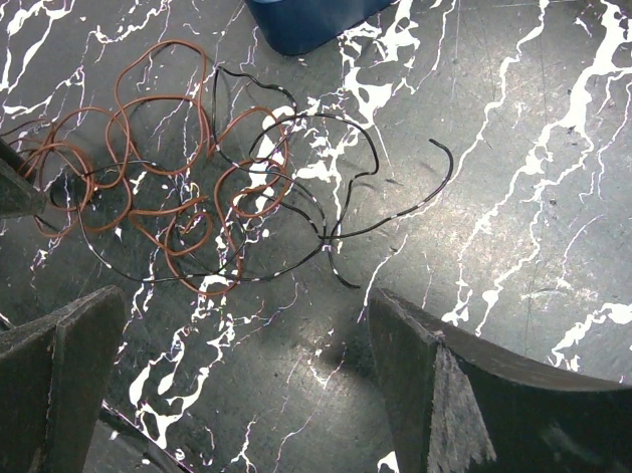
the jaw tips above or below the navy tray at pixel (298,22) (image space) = below
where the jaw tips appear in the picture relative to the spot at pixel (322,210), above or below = below
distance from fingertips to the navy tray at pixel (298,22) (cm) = 16
